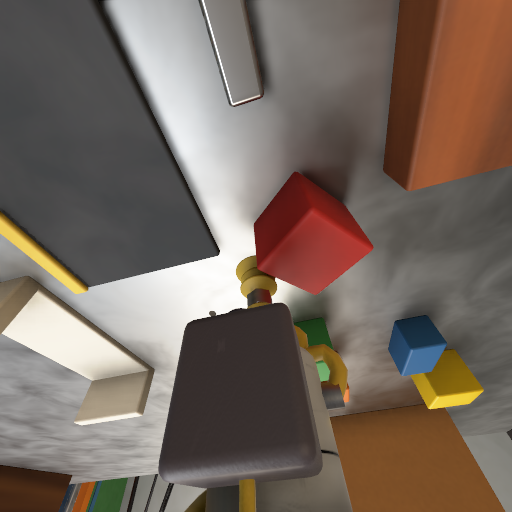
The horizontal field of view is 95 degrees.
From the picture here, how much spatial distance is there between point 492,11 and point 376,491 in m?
0.52

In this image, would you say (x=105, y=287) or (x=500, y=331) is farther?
(x=500, y=331)

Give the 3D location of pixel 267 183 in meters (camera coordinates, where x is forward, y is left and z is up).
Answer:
(0.125, -0.006, 0.039)

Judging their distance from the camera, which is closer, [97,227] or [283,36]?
[283,36]

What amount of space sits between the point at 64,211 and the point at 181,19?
10.4 centimetres

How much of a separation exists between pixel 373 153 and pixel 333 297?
0.12 m

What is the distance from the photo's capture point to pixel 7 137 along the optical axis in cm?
9.8

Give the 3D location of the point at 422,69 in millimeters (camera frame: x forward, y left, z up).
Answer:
(79, -56, 63)

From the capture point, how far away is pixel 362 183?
0.13 m

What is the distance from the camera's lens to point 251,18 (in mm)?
84

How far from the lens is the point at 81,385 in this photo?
0.912 feet

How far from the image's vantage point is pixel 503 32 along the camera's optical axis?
7.1 cm

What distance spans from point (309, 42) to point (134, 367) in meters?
0.29

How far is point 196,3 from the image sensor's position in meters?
0.08

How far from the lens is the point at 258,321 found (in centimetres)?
6.3

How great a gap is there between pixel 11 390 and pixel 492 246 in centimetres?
50.0

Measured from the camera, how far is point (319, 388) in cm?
7.8

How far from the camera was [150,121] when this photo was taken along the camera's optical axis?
98mm

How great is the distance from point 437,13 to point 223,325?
0.11m

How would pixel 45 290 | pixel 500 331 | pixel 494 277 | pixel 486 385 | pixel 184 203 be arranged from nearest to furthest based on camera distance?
pixel 184 203 < pixel 45 290 < pixel 494 277 < pixel 500 331 < pixel 486 385

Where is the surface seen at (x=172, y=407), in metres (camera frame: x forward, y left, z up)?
(0.052, 0.019, -0.034)

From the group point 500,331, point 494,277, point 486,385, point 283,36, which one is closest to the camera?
point 283,36

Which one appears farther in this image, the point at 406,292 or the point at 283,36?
the point at 406,292
